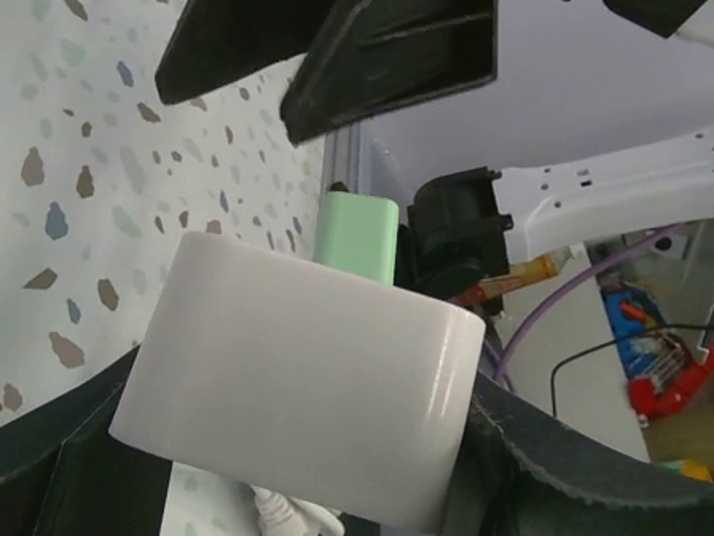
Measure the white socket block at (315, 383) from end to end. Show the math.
True size ≈ 4.6 cm
Opposite edges: (147, 333), (463, 428)
Size in pixels = √((463 - 147)² + (428 - 333)²) = 330 px
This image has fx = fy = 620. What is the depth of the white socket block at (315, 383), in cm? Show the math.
Depth = focal length · true size / size in pixels = 620 · 4.6 / 330 = 8.6 cm
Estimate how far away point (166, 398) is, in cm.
8.3
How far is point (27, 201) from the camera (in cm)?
27.4
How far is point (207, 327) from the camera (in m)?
0.085
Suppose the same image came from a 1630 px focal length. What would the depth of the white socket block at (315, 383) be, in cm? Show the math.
Depth = focal length · true size / size in pixels = 1630 · 4.6 / 330 = 22.7 cm
